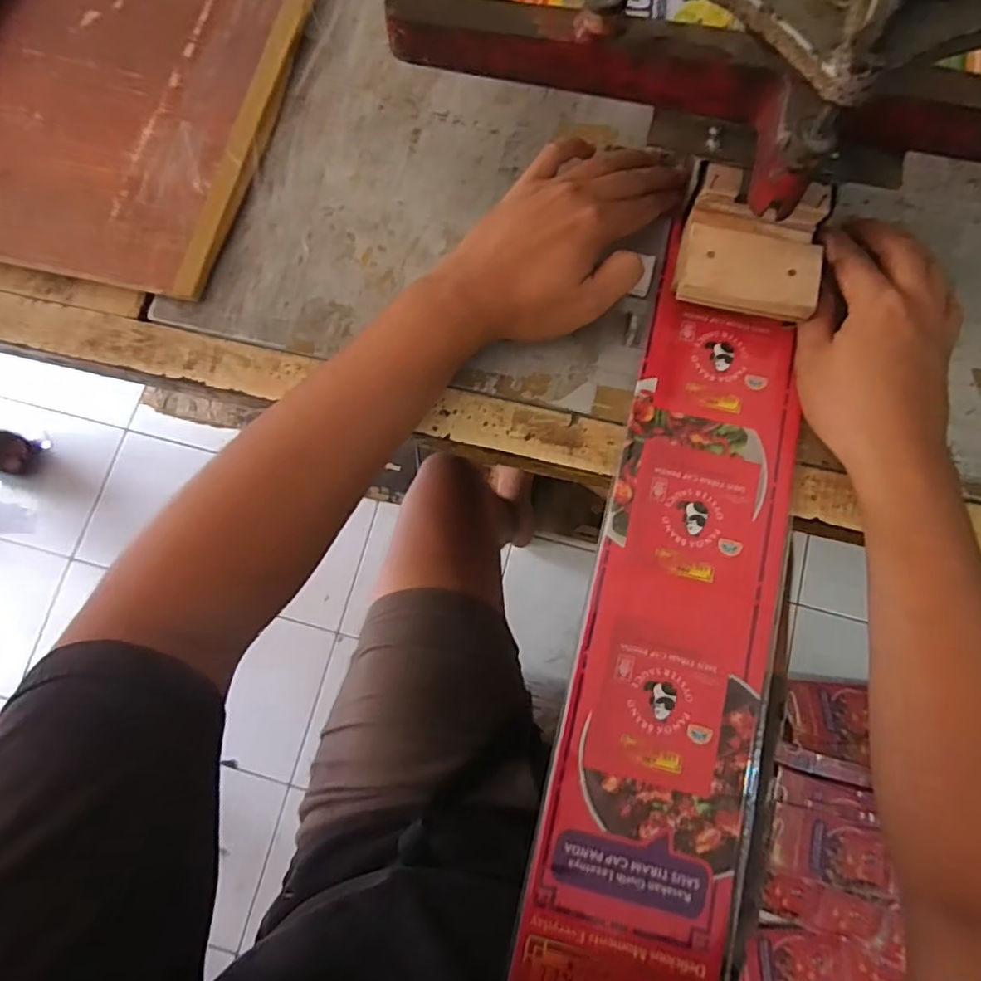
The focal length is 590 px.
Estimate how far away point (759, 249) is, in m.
0.349
